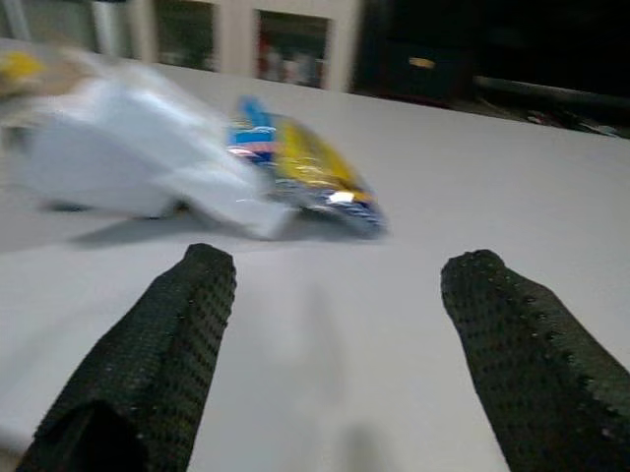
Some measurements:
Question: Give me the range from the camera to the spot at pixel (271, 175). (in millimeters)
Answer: 279 millimeters

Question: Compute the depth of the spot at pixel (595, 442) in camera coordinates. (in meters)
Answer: 0.055 meters

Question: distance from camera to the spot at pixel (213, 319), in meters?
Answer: 0.084 meters

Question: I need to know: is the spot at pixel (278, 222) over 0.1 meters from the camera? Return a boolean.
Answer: true

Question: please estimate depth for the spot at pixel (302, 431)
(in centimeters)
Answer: 17.3 centimeters

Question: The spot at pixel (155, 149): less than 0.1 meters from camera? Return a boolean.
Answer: false

